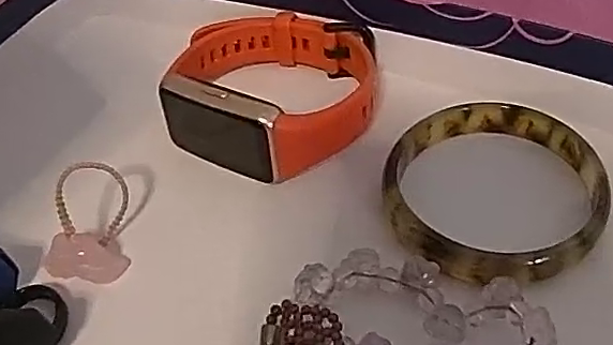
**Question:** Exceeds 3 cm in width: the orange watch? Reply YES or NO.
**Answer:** YES

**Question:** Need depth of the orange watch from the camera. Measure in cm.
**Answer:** 17.8 cm

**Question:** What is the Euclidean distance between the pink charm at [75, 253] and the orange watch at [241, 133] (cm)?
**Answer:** 5.8 cm

